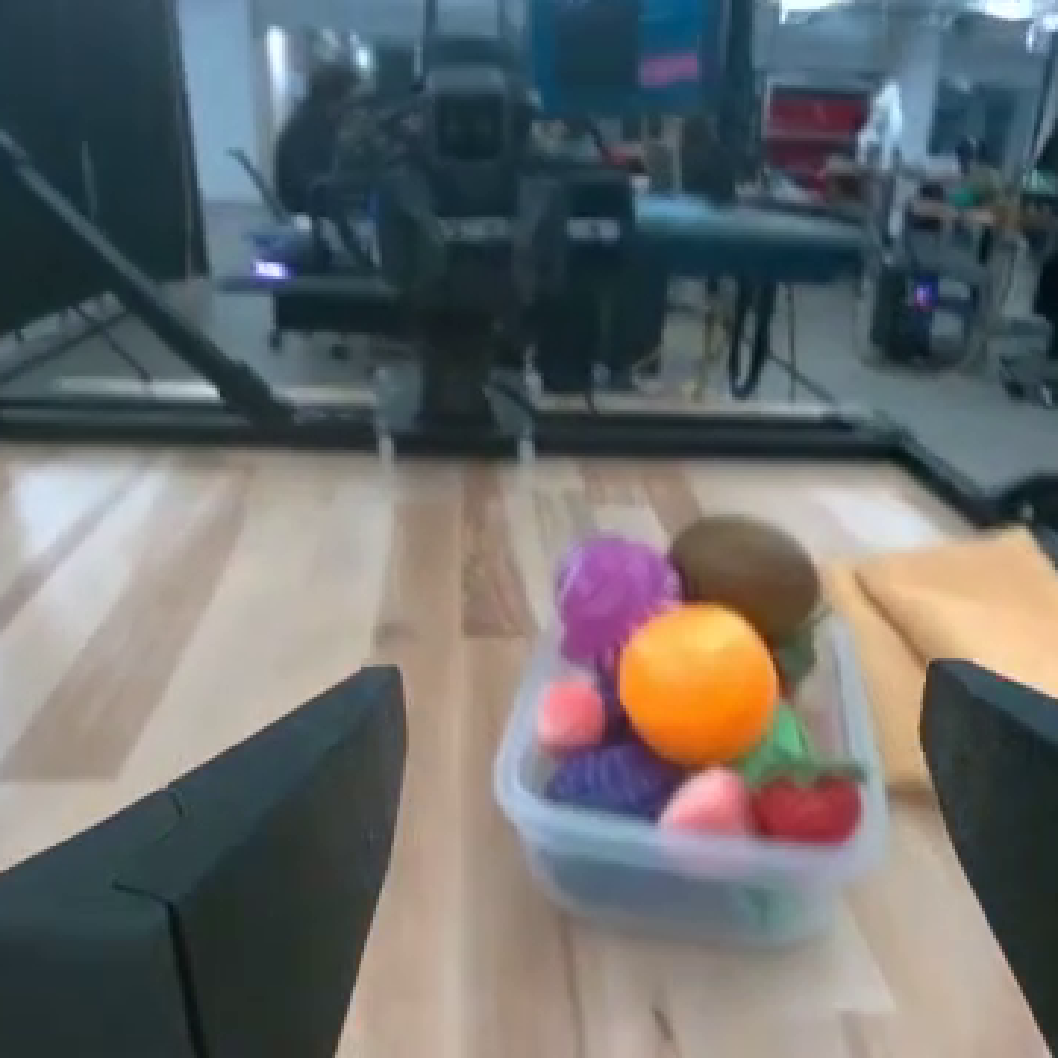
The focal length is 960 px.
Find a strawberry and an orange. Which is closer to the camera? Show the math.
Strawberry: at (803, 806), depth ≈ 27.5 cm
Orange: at (700, 686), depth ≈ 30.9 cm
Compare the depths: 27.5 < 30.9
Closer: strawberry
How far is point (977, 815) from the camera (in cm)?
9.4
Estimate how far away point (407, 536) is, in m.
0.59
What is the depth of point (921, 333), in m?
4.97
